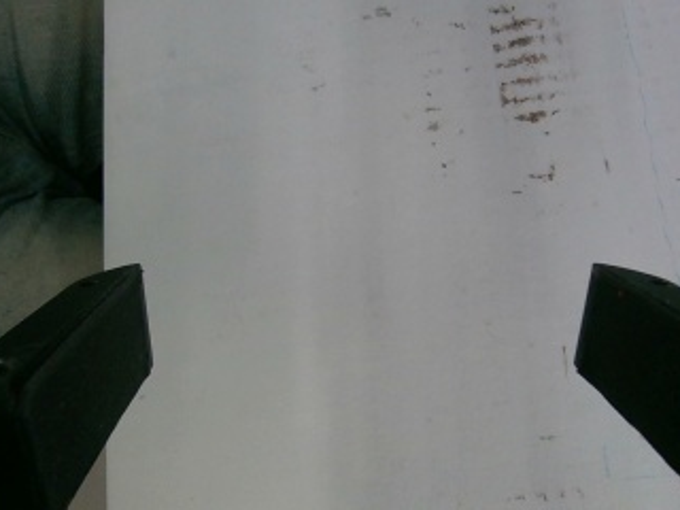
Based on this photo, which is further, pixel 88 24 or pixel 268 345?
pixel 88 24

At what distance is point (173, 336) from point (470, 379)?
156 millimetres

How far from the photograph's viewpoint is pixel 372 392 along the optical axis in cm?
23.8

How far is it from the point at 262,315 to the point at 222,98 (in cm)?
12.5

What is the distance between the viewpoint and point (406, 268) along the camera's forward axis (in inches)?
9.71

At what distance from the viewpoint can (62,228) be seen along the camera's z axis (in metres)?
0.382

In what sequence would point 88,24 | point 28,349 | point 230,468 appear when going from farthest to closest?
point 88,24 → point 230,468 → point 28,349

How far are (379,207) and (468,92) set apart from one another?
0.083 m

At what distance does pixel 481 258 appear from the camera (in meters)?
0.248

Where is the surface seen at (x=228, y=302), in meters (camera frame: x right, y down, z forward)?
(-0.059, 0.025, 0.243)

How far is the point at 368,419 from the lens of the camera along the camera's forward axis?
23.6 cm

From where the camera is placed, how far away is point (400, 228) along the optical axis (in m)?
0.250

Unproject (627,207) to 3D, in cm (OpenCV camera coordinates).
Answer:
(15.4, -2.6, 25.2)

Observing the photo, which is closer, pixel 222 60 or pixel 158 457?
pixel 158 457

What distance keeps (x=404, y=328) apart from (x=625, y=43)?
0.204m

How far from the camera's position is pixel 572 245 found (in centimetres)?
24.9

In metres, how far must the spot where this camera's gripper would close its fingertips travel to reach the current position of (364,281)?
0.133

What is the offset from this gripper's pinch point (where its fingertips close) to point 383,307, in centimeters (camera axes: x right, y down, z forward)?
(1.9, 2.1, 13.1)

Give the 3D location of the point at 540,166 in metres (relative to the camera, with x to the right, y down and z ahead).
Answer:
(0.109, -0.048, 0.255)

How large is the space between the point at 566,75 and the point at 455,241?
114 millimetres

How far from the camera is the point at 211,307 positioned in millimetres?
243

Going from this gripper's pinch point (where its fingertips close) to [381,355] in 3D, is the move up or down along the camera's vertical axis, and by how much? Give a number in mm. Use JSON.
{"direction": "down", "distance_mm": 46}

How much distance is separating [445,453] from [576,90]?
20.9 centimetres

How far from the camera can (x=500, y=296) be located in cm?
24.5

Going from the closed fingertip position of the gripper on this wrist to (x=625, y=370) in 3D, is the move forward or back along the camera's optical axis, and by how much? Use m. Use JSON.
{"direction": "back", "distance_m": 0.026}

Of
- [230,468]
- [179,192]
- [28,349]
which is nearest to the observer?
[28,349]
